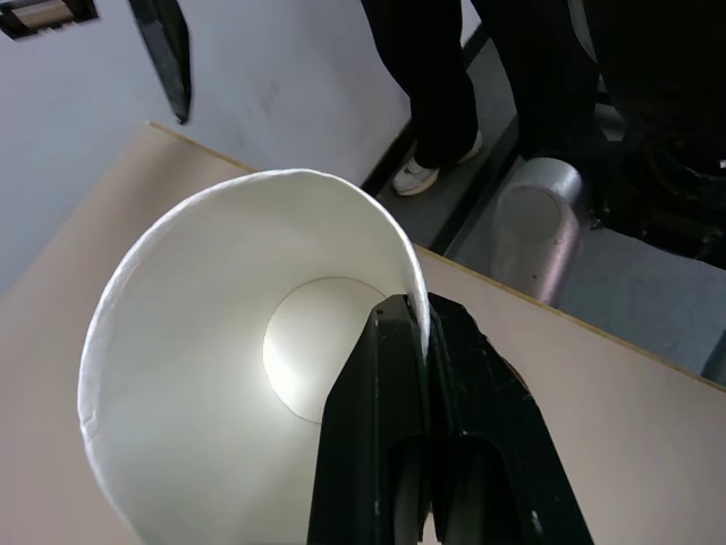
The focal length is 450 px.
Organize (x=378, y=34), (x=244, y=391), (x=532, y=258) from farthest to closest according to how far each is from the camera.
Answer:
(x=378, y=34)
(x=532, y=258)
(x=244, y=391)

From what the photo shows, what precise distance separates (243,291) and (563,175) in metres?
0.362

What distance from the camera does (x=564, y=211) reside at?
0.408 m

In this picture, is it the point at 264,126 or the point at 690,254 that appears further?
the point at 264,126

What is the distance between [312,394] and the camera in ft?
0.486

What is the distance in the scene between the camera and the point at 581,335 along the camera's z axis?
272 mm

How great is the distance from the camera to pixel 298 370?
0.493ft

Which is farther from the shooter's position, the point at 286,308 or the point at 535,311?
the point at 535,311

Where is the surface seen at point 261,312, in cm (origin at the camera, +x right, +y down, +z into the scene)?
(-3.3, 1.2, 14.6)

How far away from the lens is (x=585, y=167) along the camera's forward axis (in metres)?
0.404

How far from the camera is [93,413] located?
0.288ft

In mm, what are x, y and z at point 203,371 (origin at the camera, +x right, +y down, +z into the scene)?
(-45, 28, 127)

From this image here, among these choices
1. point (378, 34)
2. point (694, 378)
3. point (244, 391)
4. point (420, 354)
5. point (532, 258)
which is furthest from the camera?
point (378, 34)

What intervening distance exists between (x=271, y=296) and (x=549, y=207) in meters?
0.346

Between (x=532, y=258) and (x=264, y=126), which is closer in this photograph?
(x=532, y=258)

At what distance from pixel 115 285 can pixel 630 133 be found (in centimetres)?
40.1

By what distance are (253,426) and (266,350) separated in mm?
26

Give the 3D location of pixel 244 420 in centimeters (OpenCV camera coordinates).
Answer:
(-3.5, 4.3, 13.3)

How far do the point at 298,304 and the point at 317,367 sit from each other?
2.2 cm

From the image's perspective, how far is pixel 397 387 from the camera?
0.064m

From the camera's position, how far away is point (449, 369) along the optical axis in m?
0.066

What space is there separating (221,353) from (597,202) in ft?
1.291

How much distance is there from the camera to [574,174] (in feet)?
1.335
